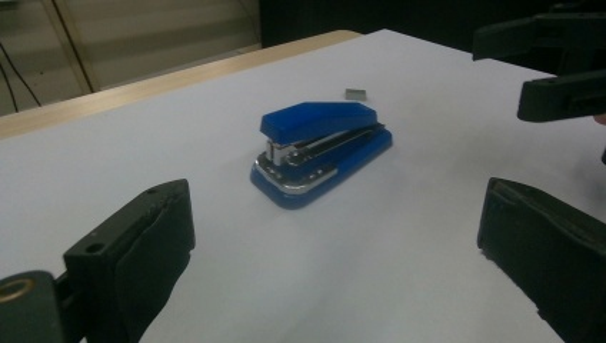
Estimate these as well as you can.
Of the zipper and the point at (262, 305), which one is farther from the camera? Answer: I can't see the zipper here.
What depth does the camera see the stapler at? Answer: That's 24.1 centimeters.
